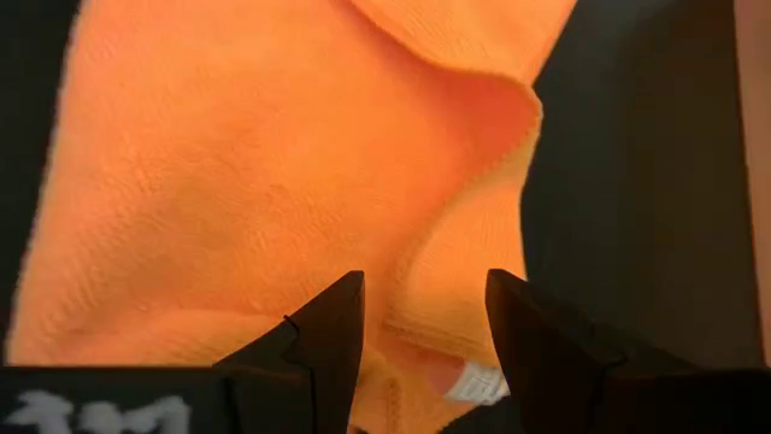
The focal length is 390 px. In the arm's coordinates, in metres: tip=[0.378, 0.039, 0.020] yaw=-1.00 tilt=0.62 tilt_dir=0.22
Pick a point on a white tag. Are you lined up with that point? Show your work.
White tag: at (480, 387)
Where the gripper would land, going straight down: (410, 288)
Gap right in the picture: about 0.022 m
Gap up in the picture: about -0.031 m
Picture right, in the arm's axes = (cos(yaw), sin(yaw)) = (cos(-1.00), sin(-1.00)) = (0.540, -0.841)
Picture up, in the arm's axes = (-sin(yaw), cos(yaw)) = (0.841, 0.540)
Move = gap right * picture right + gap up * picture up = 0.022 * (0.540, -0.841) + (-0.031) * (0.841, 0.540) = (-0.014, -0.035) m
New position = tip + move = (0.378, 0.039) + (-0.014, -0.035) = (0.364, 0.004) m
Length of the move = sqrt((-0.014)^2 + (-0.035)^2) = 0.038 m
Lined up (within 0.02 m)? 0.038 >= 0.02, so no
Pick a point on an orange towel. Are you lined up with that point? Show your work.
Orange towel: at (295, 136)
Where the gripper would land, going straight down: (410, 288)
Gap right in the picture: about -0.037 m
Gap up in the picture: about 0.050 m
Picture right, in the arm's axes = (cos(yaw), sin(yaw)) = (cos(-1.00), sin(-1.00)) = (0.540, -0.841)
Picture up, in the arm's axes = (-sin(yaw), cos(yaw)) = (0.841, 0.540)
Move = gap right * picture right + gap up * picture up = -0.037 * (0.540, -0.841) + 0.050 * (0.841, 0.540) = (0.022, 0.058) m
New position = tip + move = (0.378, 0.039) + (0.022, 0.058) = (0.400, 0.097) m
Length of the move = sqrt(0.022^2 + 0.058^2) = 0.062 m
Lined up (within 0.02 m)? 0.062 >= 0.02, so no
